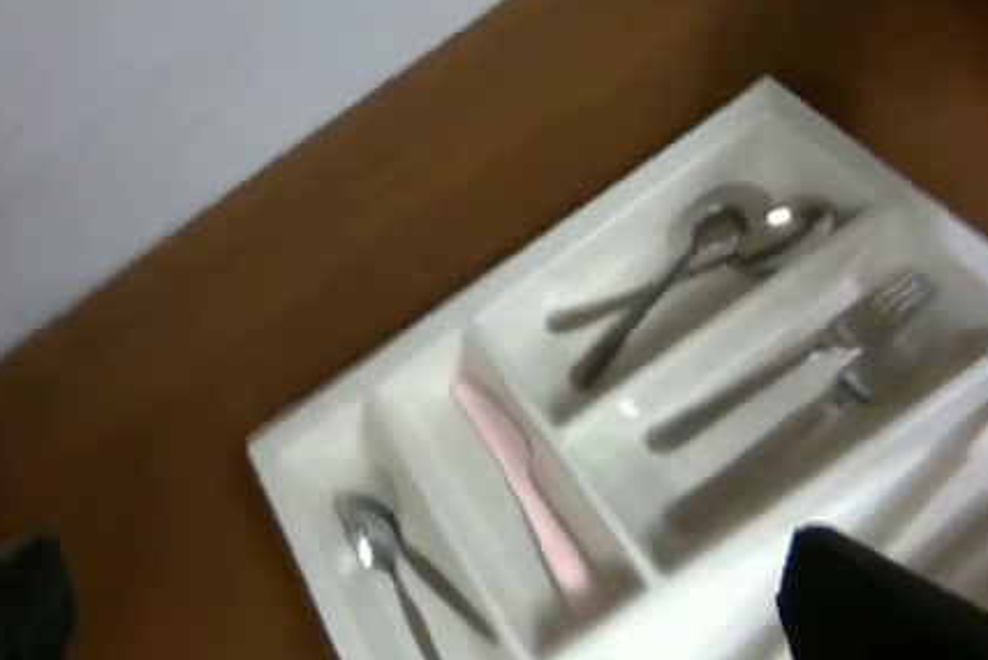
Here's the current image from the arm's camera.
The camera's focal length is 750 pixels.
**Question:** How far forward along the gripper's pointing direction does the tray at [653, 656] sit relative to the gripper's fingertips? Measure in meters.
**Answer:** 0.214 m

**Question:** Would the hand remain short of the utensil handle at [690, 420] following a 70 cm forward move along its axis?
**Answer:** No

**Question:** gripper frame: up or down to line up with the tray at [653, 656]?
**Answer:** Down

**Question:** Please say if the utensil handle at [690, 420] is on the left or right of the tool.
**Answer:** Right

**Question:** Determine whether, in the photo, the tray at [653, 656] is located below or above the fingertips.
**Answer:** Below

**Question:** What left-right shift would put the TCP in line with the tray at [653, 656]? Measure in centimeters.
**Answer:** Right 12.2 cm

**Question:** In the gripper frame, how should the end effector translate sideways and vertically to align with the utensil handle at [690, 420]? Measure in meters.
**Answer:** Right 0.161 m, then down 0.200 m

